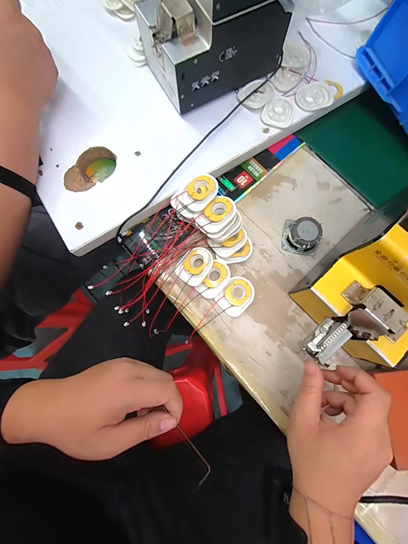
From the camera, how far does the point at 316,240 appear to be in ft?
1.119

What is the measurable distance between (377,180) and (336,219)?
0.197 m

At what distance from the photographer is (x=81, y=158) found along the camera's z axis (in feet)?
1.215

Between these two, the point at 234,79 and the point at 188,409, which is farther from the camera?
the point at 188,409

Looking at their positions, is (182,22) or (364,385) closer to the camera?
(364,385)

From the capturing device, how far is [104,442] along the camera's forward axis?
21.0cm

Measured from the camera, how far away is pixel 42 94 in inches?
13.28

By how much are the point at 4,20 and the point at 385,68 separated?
1.758 feet

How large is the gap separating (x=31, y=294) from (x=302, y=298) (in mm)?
532

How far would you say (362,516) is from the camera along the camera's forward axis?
0.285 meters

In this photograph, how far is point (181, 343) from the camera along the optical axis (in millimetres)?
840

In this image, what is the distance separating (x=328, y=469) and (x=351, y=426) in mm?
45

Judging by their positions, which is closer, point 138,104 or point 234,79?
point 234,79

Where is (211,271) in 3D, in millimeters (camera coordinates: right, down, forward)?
(11, -1, 354)

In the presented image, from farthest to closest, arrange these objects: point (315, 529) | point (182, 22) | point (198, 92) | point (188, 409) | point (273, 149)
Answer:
point (188, 409) > point (273, 149) > point (198, 92) > point (182, 22) > point (315, 529)

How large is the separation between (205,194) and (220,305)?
6.46 inches

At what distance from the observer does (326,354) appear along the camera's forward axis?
26.7 cm

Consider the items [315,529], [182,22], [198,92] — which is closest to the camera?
[315,529]

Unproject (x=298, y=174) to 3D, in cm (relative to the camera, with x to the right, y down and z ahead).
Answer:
(15.8, -16.3, 38.7)

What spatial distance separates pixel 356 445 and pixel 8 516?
1.326 ft

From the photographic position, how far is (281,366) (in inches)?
12.87

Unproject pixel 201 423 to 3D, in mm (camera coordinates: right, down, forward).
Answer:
(-4, 305, 466)

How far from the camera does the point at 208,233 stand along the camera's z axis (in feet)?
1.077
